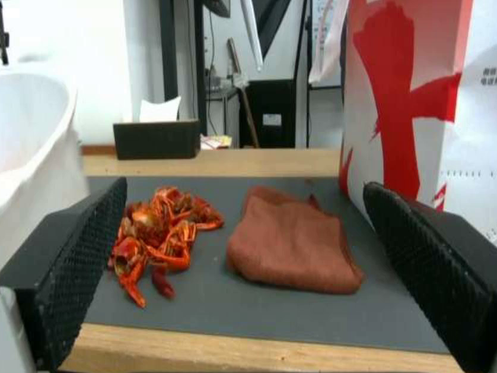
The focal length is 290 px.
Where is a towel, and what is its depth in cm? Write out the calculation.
Position in the image: (290, 240)
Opposite edges: (234, 230), (350, 249)
Apparent size = √((350 − 234)² + (249 − 230)²) = 118 px
Physical size ≈ 14.0 cm
Depth = focal length × physical size / apparent size = 290 × 14.0 / 118 = 34.4 cm
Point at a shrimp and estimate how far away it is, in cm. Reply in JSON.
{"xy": [163, 233], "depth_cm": 38.7}
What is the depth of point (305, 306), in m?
0.284
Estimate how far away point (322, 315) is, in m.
0.274
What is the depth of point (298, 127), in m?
2.811
